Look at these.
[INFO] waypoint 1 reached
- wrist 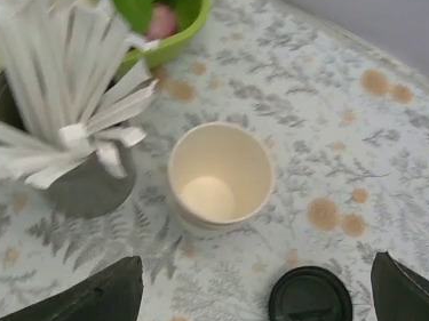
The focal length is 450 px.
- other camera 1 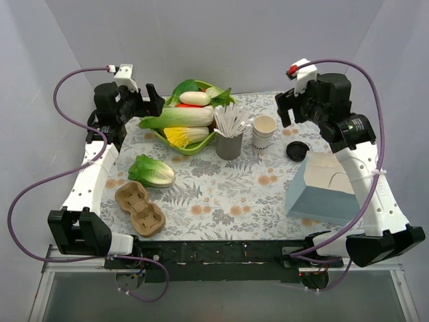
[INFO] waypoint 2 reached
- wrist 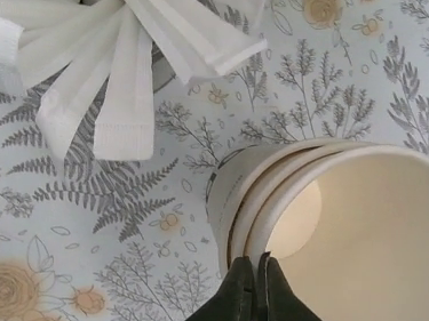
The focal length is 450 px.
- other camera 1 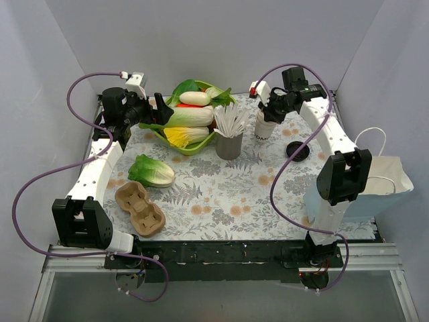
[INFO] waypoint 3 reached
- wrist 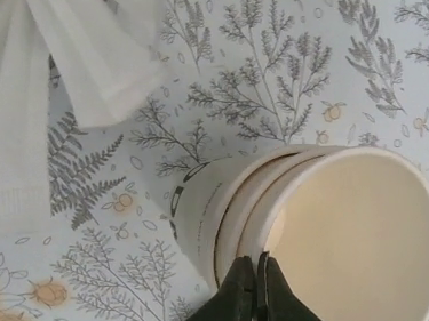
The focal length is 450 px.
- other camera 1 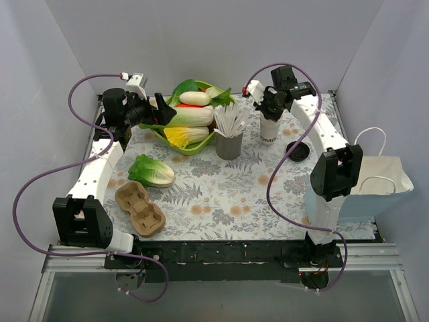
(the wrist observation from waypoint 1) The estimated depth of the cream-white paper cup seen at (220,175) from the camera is 44.3 centimetres.
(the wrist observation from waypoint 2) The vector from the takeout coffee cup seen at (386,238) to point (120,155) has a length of 12.6 centimetres.
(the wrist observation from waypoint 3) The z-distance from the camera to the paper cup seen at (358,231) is 19.8 centimetres.
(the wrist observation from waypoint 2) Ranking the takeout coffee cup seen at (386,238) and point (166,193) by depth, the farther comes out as point (166,193).
